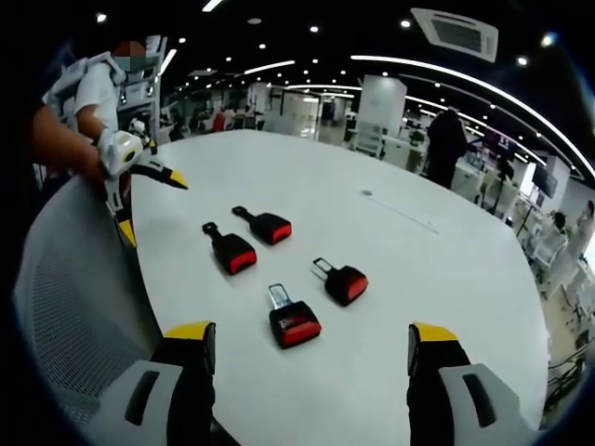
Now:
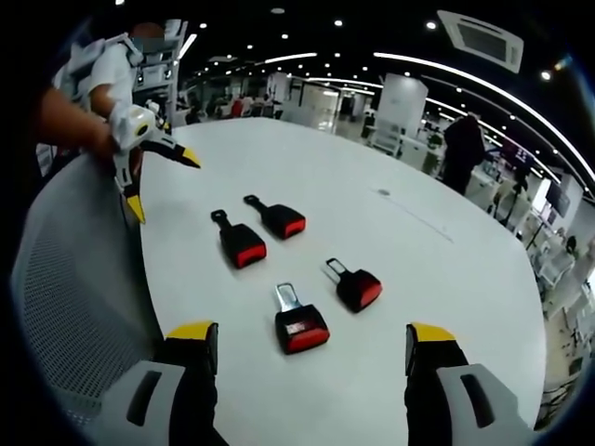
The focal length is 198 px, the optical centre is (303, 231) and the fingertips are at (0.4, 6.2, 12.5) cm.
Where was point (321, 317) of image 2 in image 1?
[311, 312]
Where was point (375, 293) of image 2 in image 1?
[361, 286]
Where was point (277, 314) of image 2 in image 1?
[270, 312]
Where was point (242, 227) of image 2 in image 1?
[232, 236]
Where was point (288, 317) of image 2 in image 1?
[281, 314]
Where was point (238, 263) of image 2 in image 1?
[231, 269]
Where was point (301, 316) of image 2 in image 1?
[293, 312]
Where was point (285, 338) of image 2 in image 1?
[280, 334]
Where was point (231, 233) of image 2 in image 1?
[223, 243]
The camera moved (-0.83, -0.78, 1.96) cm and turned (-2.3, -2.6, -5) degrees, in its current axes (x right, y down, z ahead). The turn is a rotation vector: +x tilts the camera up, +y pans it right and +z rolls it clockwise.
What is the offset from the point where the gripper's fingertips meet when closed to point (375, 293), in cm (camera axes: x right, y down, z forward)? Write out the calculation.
Same point in image 1: (361, 286)
Lens distortion: too large to triangulate
Estimated depth ≈ 23.8 cm
Right of the camera ≈ 9.3 cm
Down from the camera ≈ 8.1 cm
Offset = (right, down, depth) − fingertips = (9.3, 8.1, 23.8) − (0.4, 6.2, 12.5) = (8.9, 1.9, 11.3) cm
Would closing now pinch that exact spot? no
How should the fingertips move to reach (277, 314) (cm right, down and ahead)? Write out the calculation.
Same point in image 1: (270, 312)
Lens distortion: small
Corrected for the turn = (270, 312) rotated by (2.3, 2.6, 5) degrees = (273, 300)
Shift in y = 300 − 314 = -14 px
Pixels from centre = 300 − 231 = 69 px
Depth = (focal length × move down − pixels from centre × move ahead) ÷ shift = (198 × (-0.78) − 69 × 1.96) ÷ (-14) = (-154.44 − 135.24) ÷ (-14) = -289.68 ÷ (-14) = 20.7 cm
Right of the camera ≈ -2.9 cm
Down from the camera ≈ 9.3 cm
Offset = (right, down, depth) − fingertips = (-2.9, 9.3, 20.7) − (0.4, 6.2, 12.5) = (-3.3, 3.1, 8.2) cm
Would closing now pinch that exact spot? no
